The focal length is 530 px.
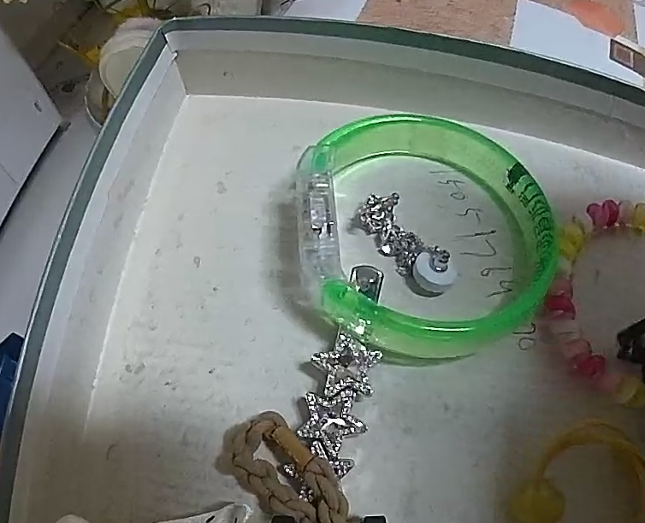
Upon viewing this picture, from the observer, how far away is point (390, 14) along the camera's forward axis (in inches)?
8.39

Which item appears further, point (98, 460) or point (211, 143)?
point (211, 143)

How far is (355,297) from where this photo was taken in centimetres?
12.5

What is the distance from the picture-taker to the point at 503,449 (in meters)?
0.13

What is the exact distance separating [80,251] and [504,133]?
0.14 meters

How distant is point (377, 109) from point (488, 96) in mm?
39

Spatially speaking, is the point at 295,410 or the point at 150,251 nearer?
the point at 295,410

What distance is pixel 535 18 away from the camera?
0.22 meters

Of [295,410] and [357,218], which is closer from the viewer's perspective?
[295,410]

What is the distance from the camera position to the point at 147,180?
16.8cm

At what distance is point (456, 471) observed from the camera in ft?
0.41

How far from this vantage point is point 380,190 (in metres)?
0.16

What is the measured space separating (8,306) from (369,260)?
2.744 feet

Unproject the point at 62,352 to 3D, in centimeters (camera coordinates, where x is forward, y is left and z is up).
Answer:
(12.5, 6.8, -2.1)

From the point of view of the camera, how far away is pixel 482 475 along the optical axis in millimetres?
125

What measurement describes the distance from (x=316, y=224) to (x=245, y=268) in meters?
0.03

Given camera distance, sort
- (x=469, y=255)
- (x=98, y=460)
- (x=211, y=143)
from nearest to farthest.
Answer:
(x=98, y=460)
(x=469, y=255)
(x=211, y=143)

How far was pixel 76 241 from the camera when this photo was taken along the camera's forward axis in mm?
130

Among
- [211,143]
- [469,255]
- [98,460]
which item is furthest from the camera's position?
[211,143]

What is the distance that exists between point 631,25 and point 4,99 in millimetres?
869

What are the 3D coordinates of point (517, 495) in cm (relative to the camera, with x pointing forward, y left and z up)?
(11.9, -5.1, -5.8)

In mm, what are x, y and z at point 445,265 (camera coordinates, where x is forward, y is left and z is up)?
(146, -34, 0)
